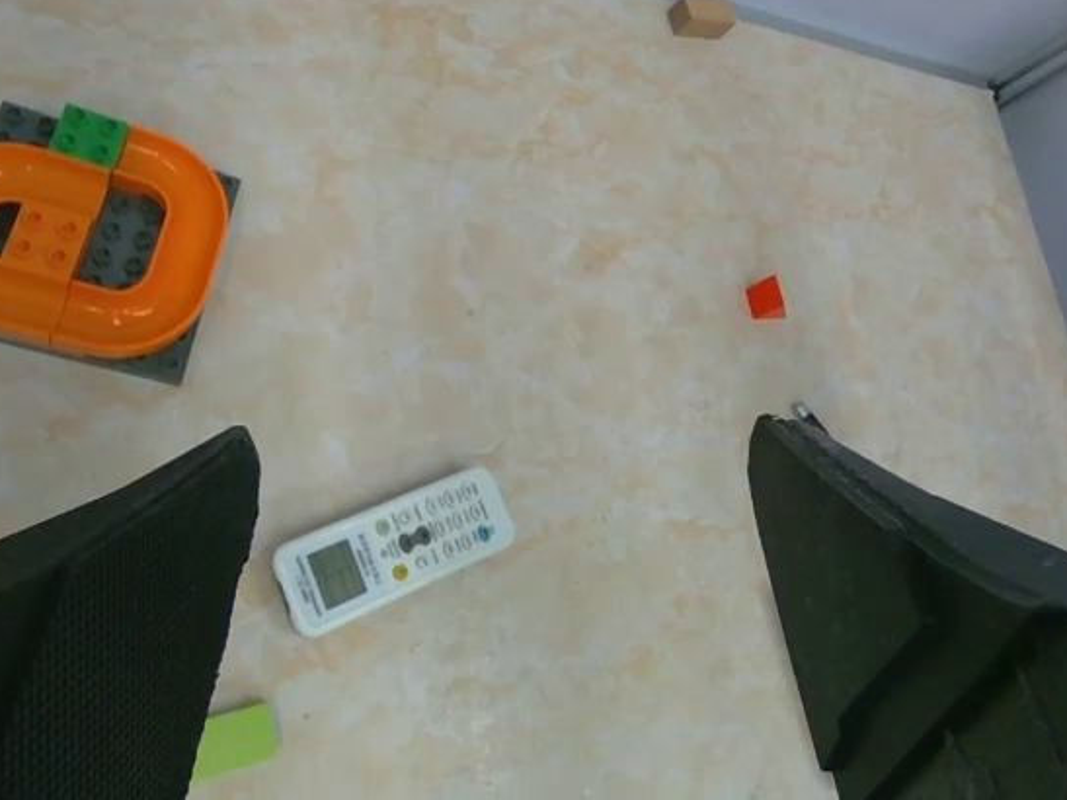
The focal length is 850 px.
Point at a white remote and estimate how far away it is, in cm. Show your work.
Position in the image: (424, 535)
Opposite edges: (286, 595), (502, 505)
Span in the image = sqrt((502 - 286)**2 + (595 - 505)**2) = 234 px
Actual span ~ 12.7 cm
Distance from the camera = focal length * actual span / span in the image = 850 * 12.7 / 234 = 46.1 cm
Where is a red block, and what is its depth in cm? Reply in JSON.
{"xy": [767, 307], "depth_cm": 63.3}
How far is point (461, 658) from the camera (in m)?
0.47
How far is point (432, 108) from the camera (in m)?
0.58
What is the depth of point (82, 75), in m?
0.48
